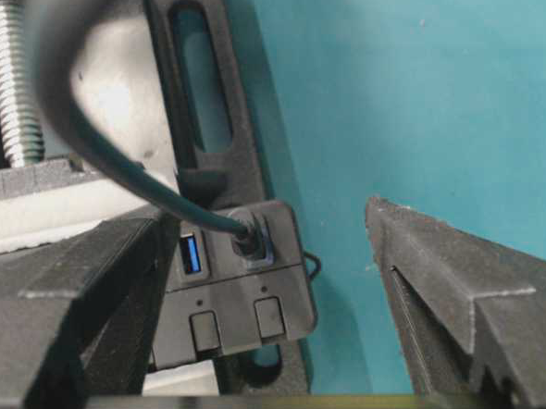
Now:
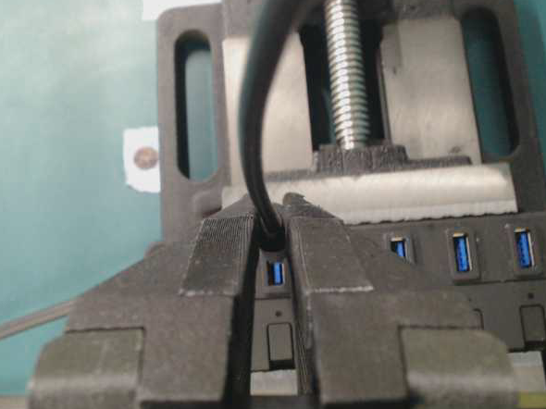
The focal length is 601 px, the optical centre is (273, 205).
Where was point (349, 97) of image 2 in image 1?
[15, 111]
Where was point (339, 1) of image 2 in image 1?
[0, 8]
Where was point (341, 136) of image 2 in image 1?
[9, 154]
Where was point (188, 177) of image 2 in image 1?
out of view
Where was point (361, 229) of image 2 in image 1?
[17, 255]
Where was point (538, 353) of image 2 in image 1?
[210, 361]
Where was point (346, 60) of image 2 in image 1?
[11, 71]
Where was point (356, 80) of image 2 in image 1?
[22, 92]
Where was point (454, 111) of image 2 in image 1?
[145, 113]
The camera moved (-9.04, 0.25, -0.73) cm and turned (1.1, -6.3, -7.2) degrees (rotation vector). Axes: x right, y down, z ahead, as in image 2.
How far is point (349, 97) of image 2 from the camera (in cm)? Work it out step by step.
Same point in image 1: (15, 111)
Lens distortion: small
Corrected for the turn = (15, 111) rotated by (-1.1, 6.3, 7.2) degrees = (103, 100)
Disparity in x = 103 - 349 = -246 px
Pixels from centre = 103 - 273 = -170 px
Depth = (focal length * move right - pixels from centre * move ahead) / disparity = (601 * (-9.04) - (-170) * (-0.73)) / (-246) = (-5433.04 - 124.1) / (-246) = -5557.14 / (-246) = 22.6 cm
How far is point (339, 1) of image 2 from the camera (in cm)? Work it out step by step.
Same point in image 1: (0, 8)
Lens distortion: small
Corrected for the turn = (0, 8) rotated by (-1.1, 6.3, 7.2) degrees = (102, 1)
Disparity in x = 102 - 339 = -237 px
Pixels from centre = 102 - 273 = -171 px
Depth = (focal length * move right - pixels from centre * move ahead) / disparity = (601 * (-9.04) - (-171) * (-0.73)) / (-237) = (-5433.04 - 124.83) / (-237) = -5557.87 / (-237) = 23.5 cm
